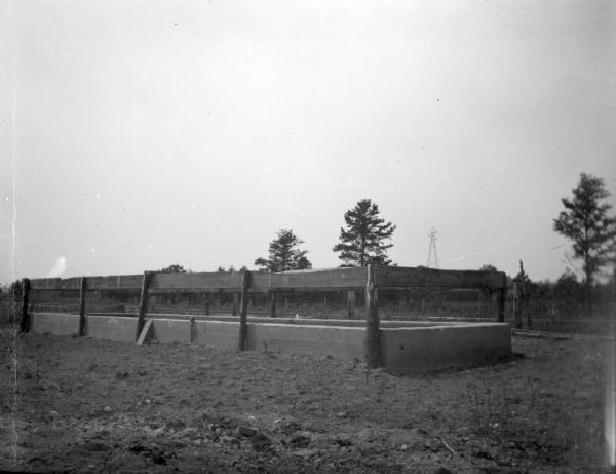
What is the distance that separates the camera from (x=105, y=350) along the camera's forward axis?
33.3 ft

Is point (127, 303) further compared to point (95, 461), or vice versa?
point (127, 303)

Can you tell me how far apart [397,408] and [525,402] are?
127 centimetres

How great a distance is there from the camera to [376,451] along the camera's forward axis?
4113 millimetres

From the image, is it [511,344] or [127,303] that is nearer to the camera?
[511,344]

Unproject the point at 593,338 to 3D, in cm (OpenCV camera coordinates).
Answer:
(475, 169, 892)

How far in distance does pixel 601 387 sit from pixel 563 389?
1.32ft

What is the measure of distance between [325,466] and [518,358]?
19.2 ft

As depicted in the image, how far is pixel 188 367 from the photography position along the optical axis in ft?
25.2

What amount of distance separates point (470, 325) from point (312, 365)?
9.54 ft

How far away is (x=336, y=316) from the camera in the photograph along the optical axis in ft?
65.8

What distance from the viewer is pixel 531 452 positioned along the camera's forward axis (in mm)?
4156

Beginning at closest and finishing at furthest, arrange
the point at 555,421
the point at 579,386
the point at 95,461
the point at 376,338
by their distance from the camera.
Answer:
1. the point at 95,461
2. the point at 555,421
3. the point at 579,386
4. the point at 376,338

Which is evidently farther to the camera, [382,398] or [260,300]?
[260,300]

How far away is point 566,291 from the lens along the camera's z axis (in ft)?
56.1

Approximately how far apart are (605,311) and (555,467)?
223cm

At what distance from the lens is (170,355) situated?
8.90 meters

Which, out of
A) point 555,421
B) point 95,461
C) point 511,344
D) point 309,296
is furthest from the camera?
point 309,296

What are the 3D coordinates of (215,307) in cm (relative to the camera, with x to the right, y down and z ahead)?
(-606, 462, 3506)

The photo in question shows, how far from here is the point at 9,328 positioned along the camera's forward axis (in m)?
15.3

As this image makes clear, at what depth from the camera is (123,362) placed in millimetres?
8555

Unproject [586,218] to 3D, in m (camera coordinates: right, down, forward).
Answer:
(3.39, -0.22, 6.54)

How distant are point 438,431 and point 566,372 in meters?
2.57
